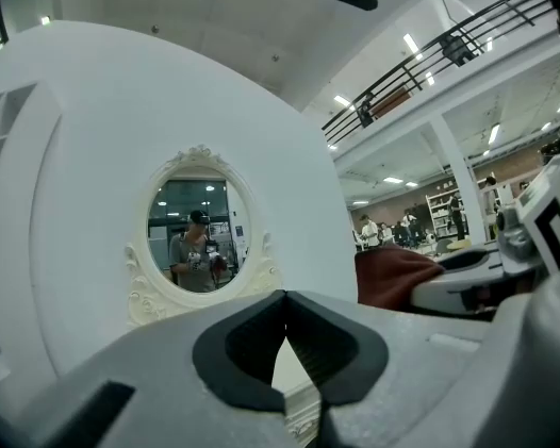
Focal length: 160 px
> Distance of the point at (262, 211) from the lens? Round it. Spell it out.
Eighty-two centimetres
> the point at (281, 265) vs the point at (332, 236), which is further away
The point at (332, 236)
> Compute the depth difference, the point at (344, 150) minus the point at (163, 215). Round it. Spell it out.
Two hundred forty-six centimetres
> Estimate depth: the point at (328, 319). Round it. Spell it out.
Seven centimetres
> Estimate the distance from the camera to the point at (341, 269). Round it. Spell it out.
One hundred five centimetres
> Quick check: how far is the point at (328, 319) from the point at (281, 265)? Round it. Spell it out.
Seventy-seven centimetres
